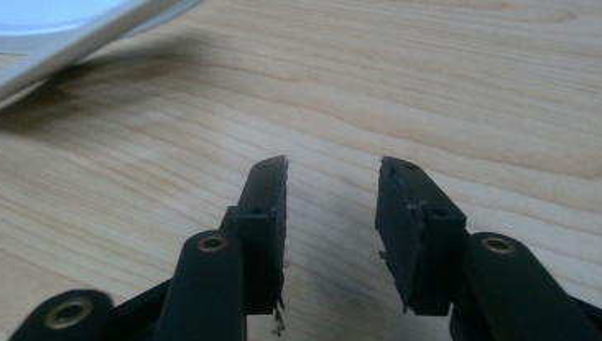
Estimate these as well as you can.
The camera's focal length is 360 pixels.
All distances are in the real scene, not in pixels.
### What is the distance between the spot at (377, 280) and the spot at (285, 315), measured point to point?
32 mm.

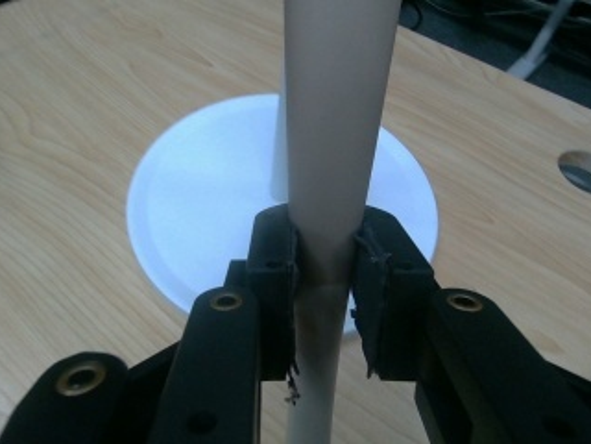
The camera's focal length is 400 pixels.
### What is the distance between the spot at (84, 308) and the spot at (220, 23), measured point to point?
328 mm.

